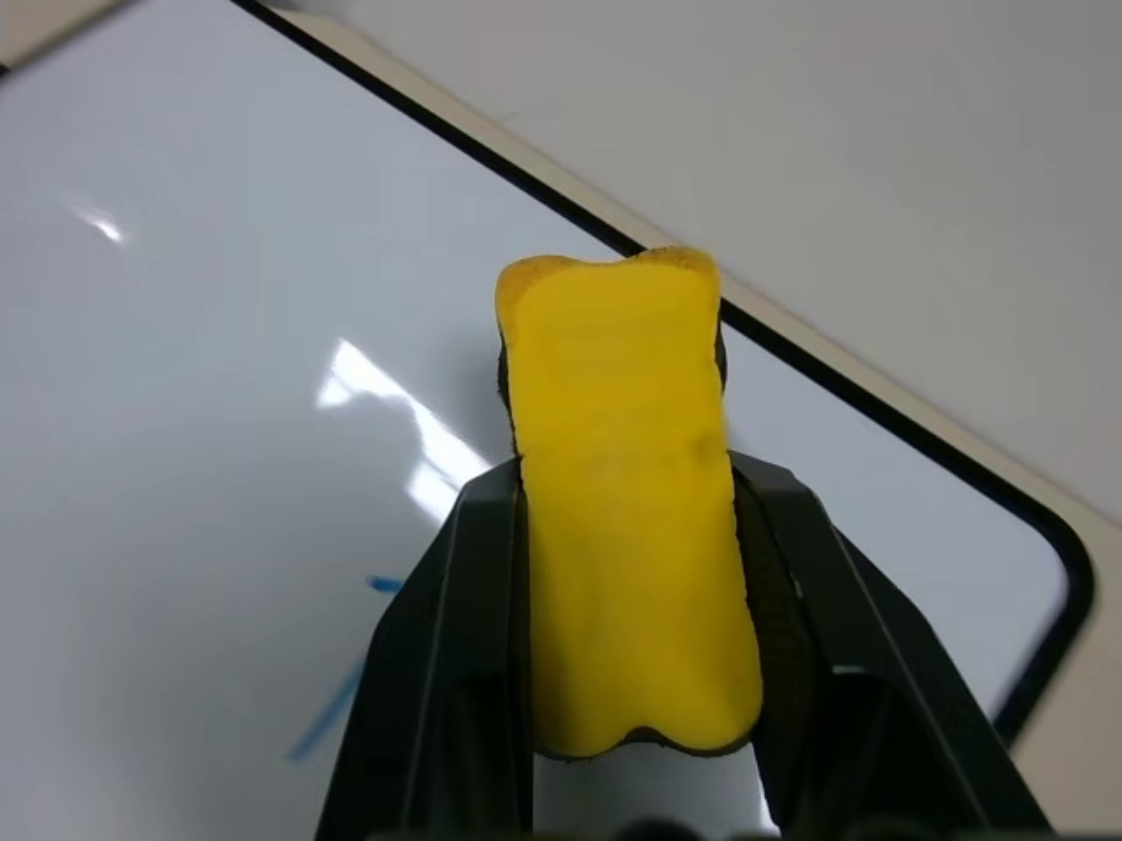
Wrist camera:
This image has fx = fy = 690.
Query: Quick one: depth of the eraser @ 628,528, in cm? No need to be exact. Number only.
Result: 8
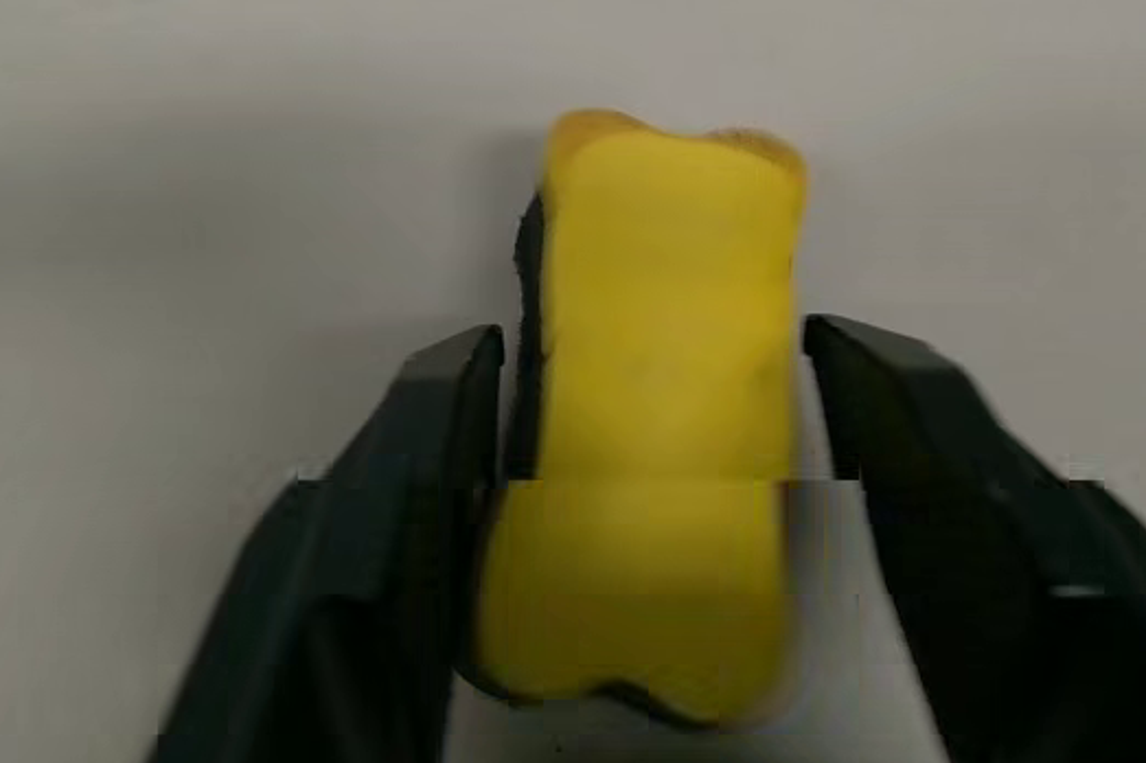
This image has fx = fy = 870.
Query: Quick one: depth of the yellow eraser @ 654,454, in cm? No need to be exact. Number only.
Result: 9
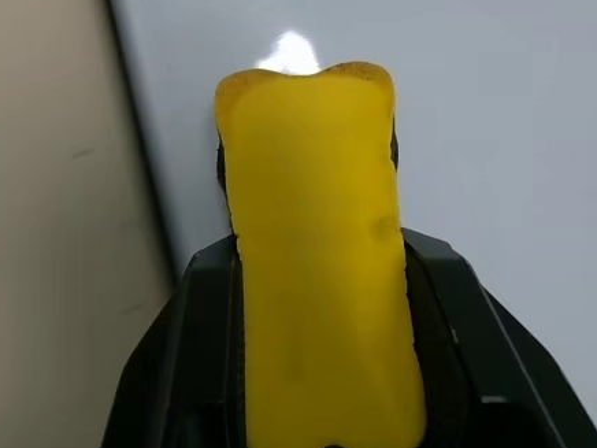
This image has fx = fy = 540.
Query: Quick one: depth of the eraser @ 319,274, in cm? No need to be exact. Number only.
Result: 8
